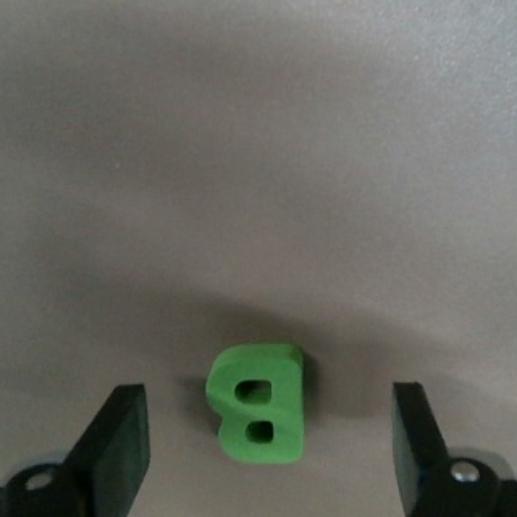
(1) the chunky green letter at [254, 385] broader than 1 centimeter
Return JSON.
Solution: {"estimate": true}
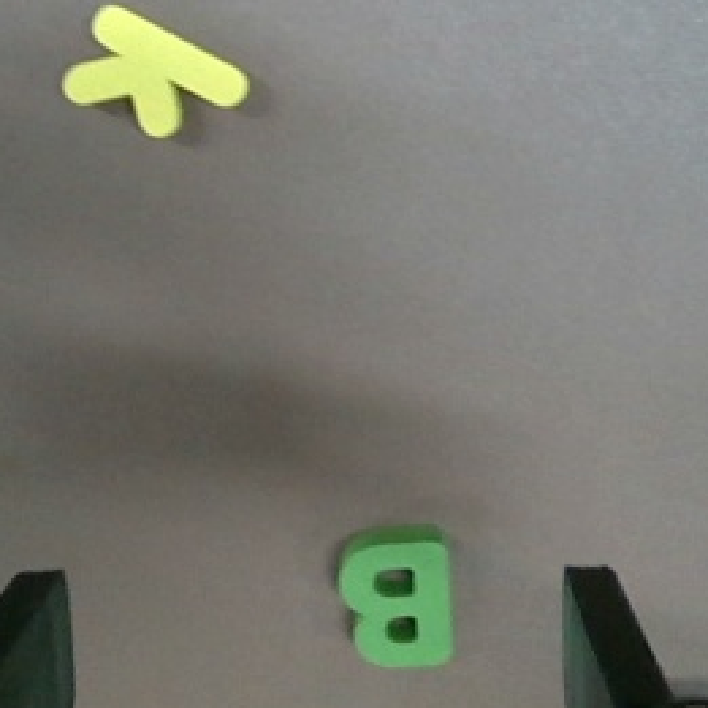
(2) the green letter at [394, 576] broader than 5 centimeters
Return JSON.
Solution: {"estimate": false}
